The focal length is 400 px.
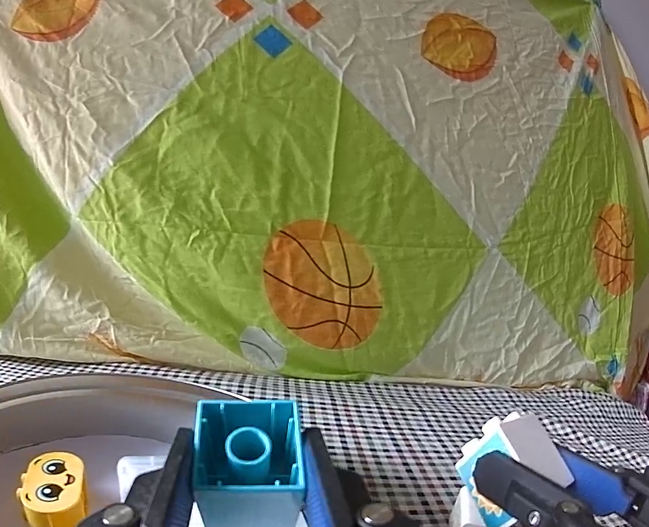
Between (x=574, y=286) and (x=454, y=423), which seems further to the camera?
(x=574, y=286)

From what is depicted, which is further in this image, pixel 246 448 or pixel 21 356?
pixel 21 356

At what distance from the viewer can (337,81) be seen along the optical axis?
1.544 ft

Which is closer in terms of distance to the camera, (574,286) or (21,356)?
(21,356)

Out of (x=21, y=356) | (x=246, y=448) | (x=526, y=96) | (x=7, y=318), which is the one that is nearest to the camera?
(x=246, y=448)

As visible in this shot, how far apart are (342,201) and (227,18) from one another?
283mm

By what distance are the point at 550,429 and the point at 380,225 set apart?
1.155ft

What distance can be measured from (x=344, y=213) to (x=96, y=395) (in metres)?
0.343

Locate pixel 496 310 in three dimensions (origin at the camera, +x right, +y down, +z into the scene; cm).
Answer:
(25.7, 5.8, 54.7)

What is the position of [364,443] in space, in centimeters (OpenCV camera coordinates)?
(4.5, 17.5, 36.4)

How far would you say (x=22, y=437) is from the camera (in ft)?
0.720

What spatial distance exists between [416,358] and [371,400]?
101mm

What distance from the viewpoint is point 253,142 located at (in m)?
0.452

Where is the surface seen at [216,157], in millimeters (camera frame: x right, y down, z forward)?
(-121, -128, 444)

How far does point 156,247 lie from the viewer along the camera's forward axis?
17.52 inches

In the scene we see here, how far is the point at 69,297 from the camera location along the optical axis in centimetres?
43.2

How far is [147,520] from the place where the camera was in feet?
0.206

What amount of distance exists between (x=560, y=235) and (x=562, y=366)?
8.52 inches

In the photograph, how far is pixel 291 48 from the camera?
45.5 cm

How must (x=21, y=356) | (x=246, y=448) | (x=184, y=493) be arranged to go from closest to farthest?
(x=184, y=493), (x=246, y=448), (x=21, y=356)

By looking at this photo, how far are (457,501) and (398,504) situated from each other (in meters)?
0.053

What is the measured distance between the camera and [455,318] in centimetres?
53.5

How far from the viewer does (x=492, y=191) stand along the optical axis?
0.530 meters
